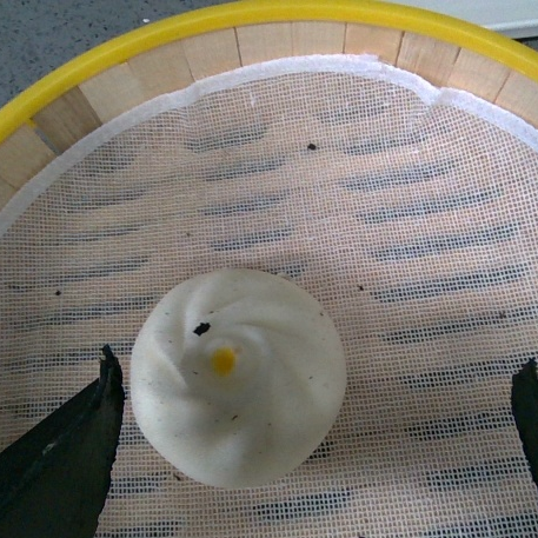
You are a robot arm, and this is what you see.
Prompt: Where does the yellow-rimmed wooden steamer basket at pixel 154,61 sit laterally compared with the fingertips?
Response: 0.046m left

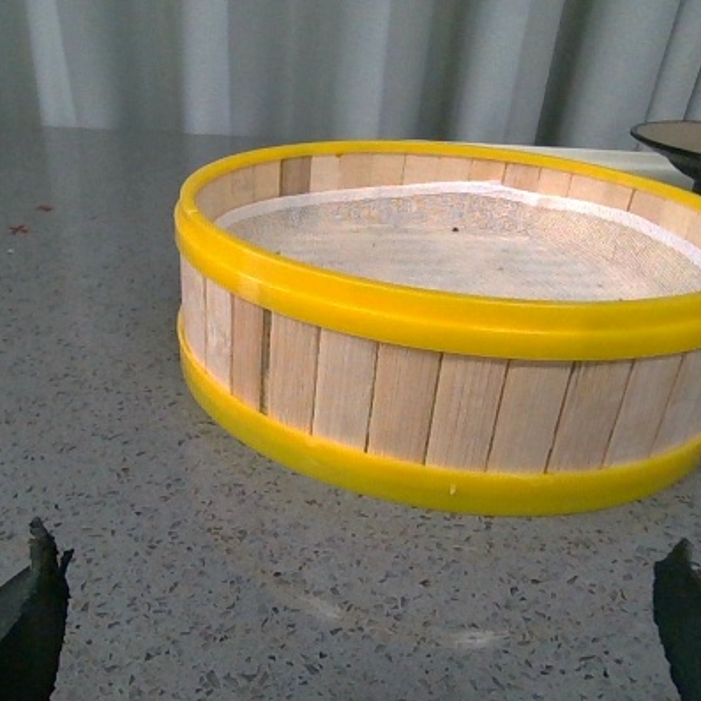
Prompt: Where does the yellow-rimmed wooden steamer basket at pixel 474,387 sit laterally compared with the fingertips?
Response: 0.041m right

